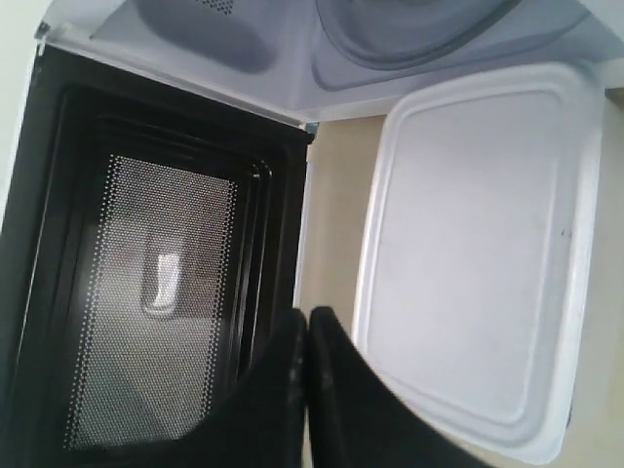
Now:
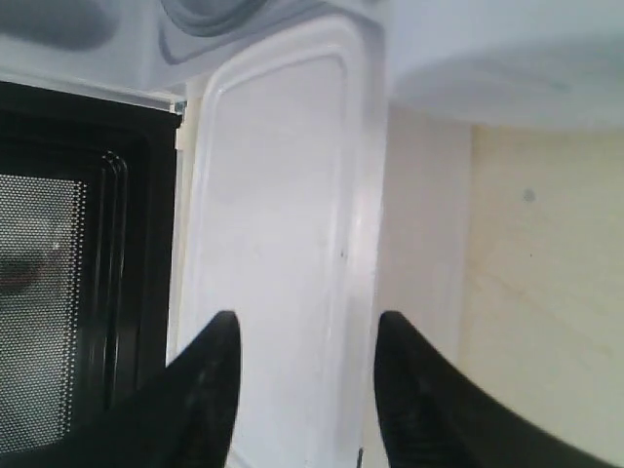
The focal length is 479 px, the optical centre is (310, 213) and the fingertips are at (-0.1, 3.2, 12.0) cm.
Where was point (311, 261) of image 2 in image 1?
[525, 242]
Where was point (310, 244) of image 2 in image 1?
[524, 228]
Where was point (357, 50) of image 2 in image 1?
[575, 88]
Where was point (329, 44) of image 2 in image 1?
[542, 82]
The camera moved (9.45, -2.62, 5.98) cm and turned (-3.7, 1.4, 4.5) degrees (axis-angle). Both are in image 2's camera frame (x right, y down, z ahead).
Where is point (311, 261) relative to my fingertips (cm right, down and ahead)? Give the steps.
Match in image 1: (525, 242)
Lens distortion: small
Corrected for the turn = (525, 242) rotated by (3.7, -1.4, -4.5) degrees = (511, 195)
Shift in x = 511 − 311 = 200 px
Pixels from centre = 511 − 310 = 201 px
Depth = (focal length × move right − pixels from centre × move ahead) / shift = (479 × 9.45 − 201 × 5.98) / 200 = (4526.55 − 1201.98) / 200 = 3324.57 / 200 = 16.6 cm
Right of the camera = (x − centre x) × depth / focal length = (311 − 310) × 16.6 / 479 = 0.0 cm
Down from the camera = (y − centre y) × depth / focal length = (261 − 213) × 16.6 / 479 = 1.7 cm
Offset = (right, down, depth) − fingertips = (0.0, 1.7, 16.6) − (-0.1, 3.2, 12.0) = (0.1, -1.5, 4.6) cm
Is that point where the fingertips would close? no
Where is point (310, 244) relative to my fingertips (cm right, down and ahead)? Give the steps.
Match in image 1: (524, 228)
Lens distortion: small
Corrected for the turn = (524, 228) rotated by (3.7, -1.4, -4.5) degrees = (510, 181)
Shift in x = 510 − 310 = 200 px
Pixels from centre = 510 − 310 = 200 px
Depth = (focal length × move right − pixels from centre × move ahead) / shift = (479 × 9.45 − 200 × 5.98) / 200 = (4526.55 − 1196) / 200 = 3330.55 / 200 = 16.7 cm
Right of the camera = (x − centre x) × depth / focal length = (310 − 310) × 16.7 / 479 = 0.0 cm
Down from the camera = (y − centre y) × depth / focal length = (244 − 213) × 16.7 / 479 = 1.1 cm
Offset = (right, down, depth) − fingertips = (0.0, 1.1, 16.7) − (-0.1, 3.2, 12.0) = (0.1, -2.1, 4.7) cm
Is that point where the fingertips would close? no
